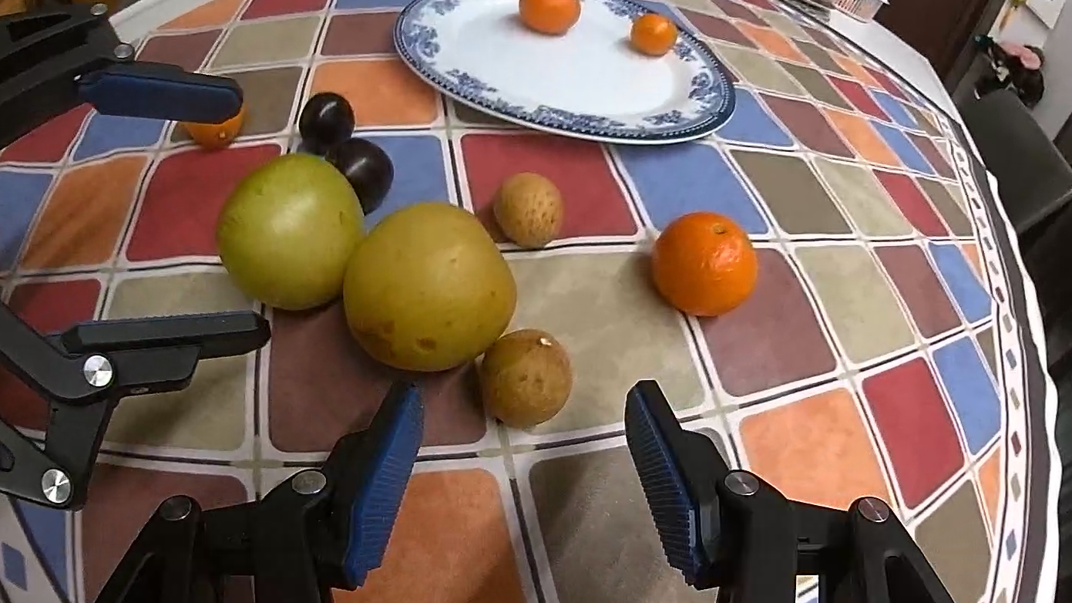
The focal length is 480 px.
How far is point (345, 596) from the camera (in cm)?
9.8
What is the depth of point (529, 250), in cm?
18.1
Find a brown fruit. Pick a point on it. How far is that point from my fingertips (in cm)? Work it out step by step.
Where the fingertips would meet: pixel (528, 395), depth ≈ 12.9 cm
Brown fruit: pixel (527, 377), depth ≈ 12.4 cm
Ahead = object depth − fingertip depth = 12.4 − 12.9 = -0.5 cm
Right of the fingertips ≈ 0.0 cm
Down from the fingertips ≈ -0.6 cm
Distance = √(ahead² + right² + down²) = √((-0.5)² + 0.0² + (-0.6)²) = 0.8 cm
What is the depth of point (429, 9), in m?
0.278
